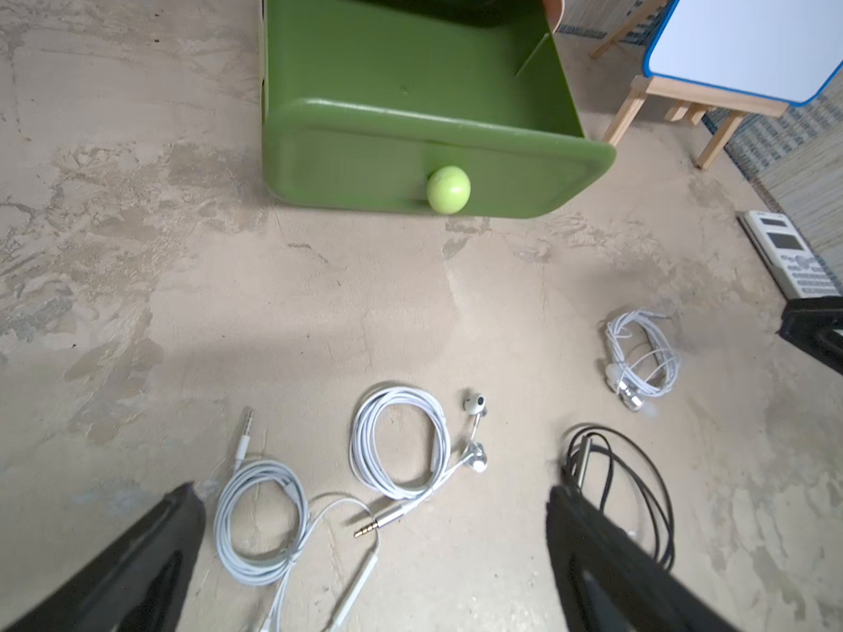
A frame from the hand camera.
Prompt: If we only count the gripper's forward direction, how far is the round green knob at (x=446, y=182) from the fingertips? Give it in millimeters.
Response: 133 mm more.

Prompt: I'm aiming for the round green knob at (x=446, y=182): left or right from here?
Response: Hmm, right.

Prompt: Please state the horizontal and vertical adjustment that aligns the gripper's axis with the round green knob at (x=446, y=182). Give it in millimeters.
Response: Move 36 mm right and 54 mm up.

